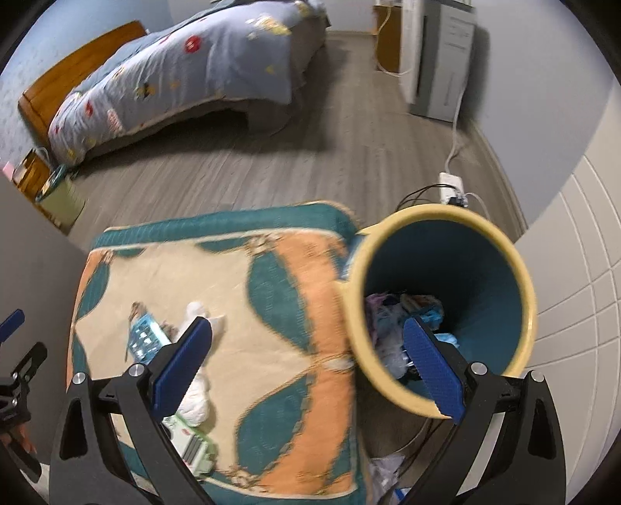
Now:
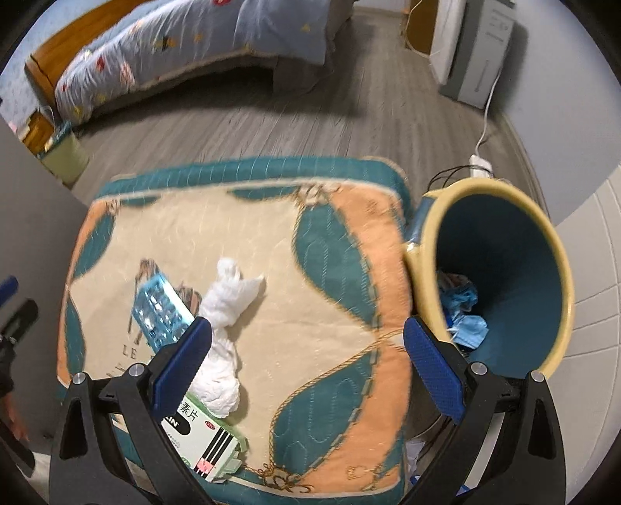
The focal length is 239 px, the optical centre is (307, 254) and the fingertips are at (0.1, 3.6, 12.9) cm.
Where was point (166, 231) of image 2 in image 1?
[151, 278]
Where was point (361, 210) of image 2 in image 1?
[301, 254]
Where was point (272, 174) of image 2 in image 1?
[229, 228]
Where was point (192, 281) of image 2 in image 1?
[171, 320]
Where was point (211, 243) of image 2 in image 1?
[185, 288]
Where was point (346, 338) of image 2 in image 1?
[287, 363]
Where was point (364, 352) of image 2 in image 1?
[301, 374]
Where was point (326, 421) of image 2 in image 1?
[274, 431]
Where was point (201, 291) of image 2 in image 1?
[179, 328]
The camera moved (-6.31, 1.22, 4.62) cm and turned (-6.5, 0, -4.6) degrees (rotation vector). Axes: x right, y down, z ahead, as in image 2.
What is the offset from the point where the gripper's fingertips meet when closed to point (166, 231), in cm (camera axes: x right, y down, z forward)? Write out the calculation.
Same point in image 1: (151, 278)
Lens distortion: too large to triangulate
Depth by eye ≈ 26.8 cm
Right of the camera ≈ -18.1 cm
Down from the camera ≈ -3.0 cm
Offset = (right, down, depth) − fingertips = (-18.1, -3.0, 26.8) − (0.1, 3.6, 12.9) = (-18.2, -6.6, 13.9) cm
Would the fingertips close on that exact spot? no
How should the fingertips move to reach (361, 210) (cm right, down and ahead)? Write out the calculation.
Same point in image 1: (301, 254)
Lens distortion: small
Corrected for the turn = (301, 254) rotated by (6.5, 0, 4.6) degrees = (302, 226)
Parallax in x = 302 − 361 = -59 px
Pixels from centre = 302 − 307 = -5 px
Depth = (focal length × move right − pixels from centre × move ahead) ÷ parallax = (239 × (-6.31) − (-5) × 4.62) ÷ (-59) = (-1508.09 − (-23.1)) ÷ (-59) = -1484.99 ÷ (-59) = 25.2 cm
Right of the camera ≈ 5.9 cm
Down from the camera ≈ -4.8 cm
Offset = (right, down, depth) − fingertips = (5.9, -4.8, 25.2) − (0.1, 3.6, 12.9) = (5.8, -8.4, 12.3) cm
Would the fingertips close on that exact spot? no
